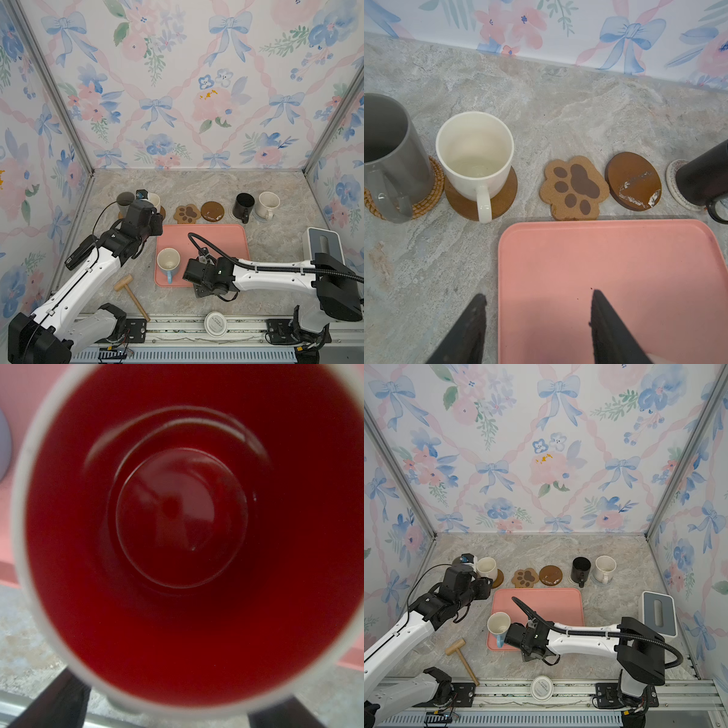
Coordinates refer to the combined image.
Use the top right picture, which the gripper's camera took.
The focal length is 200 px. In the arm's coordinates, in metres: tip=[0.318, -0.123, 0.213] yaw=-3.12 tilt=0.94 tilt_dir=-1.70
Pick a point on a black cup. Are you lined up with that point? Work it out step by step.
Black cup: at (721, 170)
Spot straight below the gripper: (506, 294)
Error right in the picture ≈ 0.326 m
Error up in the picture ≈ 0.166 m
Picture right, in the arm's axes = (cos(yaw), sin(yaw)) = (cos(-3.12), sin(-3.12)) = (-1.000, -0.022)
Picture up, in the arm's axes = (-sin(yaw), cos(yaw)) = (0.022, -1.000)
Move = error right · picture right + error up · picture up = 0.326 · (-1.000, -0.022) + 0.166 · (0.022, -1.000) = (-0.322, -0.173) m
New position = tip + move = (0.318, -0.123) + (-0.322, -0.173) = (-0.004, -0.296) m
Distance to move = √((-0.322)² + (-0.173)²) = 0.366 m
Lined up (within 0.02 m)? 0.366 ≥ 0.02, so no
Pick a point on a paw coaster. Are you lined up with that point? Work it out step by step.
Paw coaster: at (575, 187)
Spot straight below the gripper: (506, 294)
Error right in the picture ≈ 0.104 m
Error up in the picture ≈ 0.149 m
Picture right, in the arm's axes = (cos(yaw), sin(yaw)) = (cos(-3.12), sin(-3.12)) = (-1.000, -0.022)
Picture up, in the arm's axes = (-sin(yaw), cos(yaw)) = (0.022, -1.000)
Move = error right · picture right + error up · picture up = 0.104 · (-1.000, -0.022) + 0.149 · (0.022, -1.000) = (-0.101, -0.151) m
New position = tip + move = (0.318, -0.123) + (-0.101, -0.151) = (0.217, -0.274) m
Distance to move = √((-0.101)² + (-0.151)²) = 0.182 m
Lined up (within 0.02 m)? 0.182 ≥ 0.02, so no
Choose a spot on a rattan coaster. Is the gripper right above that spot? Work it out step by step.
Rattan coaster: at (431, 195)
Spot straight below the gripper: (506, 294)
Error right in the picture ≈ -0.112 m
Error up in the picture ≈ 0.118 m
Picture right, in the arm's axes = (cos(yaw), sin(yaw)) = (cos(-3.12), sin(-3.12)) = (-1.000, -0.022)
Picture up, in the arm's axes = (-sin(yaw), cos(yaw)) = (0.022, -1.000)
Move = error right · picture right + error up · picture up = -0.112 · (-1.000, -0.022) + 0.118 · (0.022, -1.000) = (0.115, -0.116) m
New position = tip + move = (0.318, -0.123) + (0.115, -0.116) = (0.433, -0.239) m
Distance to move = √(0.115² + (-0.116)²) = 0.163 m
Lined up (within 0.02 m)? 0.163 ≥ 0.02, so no
